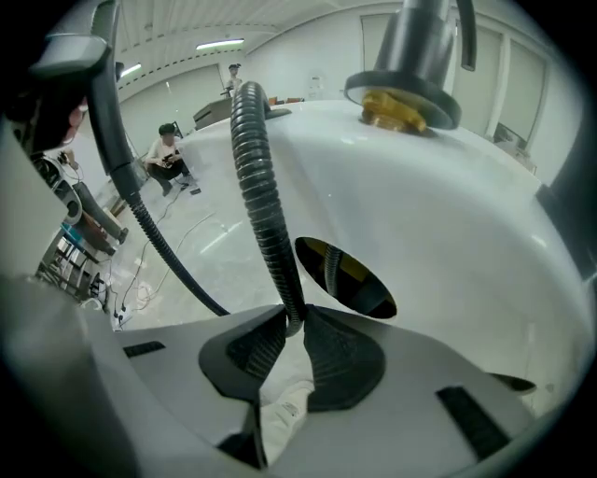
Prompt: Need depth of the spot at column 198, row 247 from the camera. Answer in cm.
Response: 80.5 centimeters

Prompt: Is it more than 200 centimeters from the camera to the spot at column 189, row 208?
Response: nope

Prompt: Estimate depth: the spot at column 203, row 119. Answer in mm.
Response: 1097 millimeters

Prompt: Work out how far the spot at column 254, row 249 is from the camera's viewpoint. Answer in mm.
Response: 730 millimeters

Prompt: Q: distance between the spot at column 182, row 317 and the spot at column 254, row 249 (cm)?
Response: 52.6 centimeters

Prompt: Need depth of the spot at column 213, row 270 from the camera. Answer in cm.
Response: 69.0 centimeters

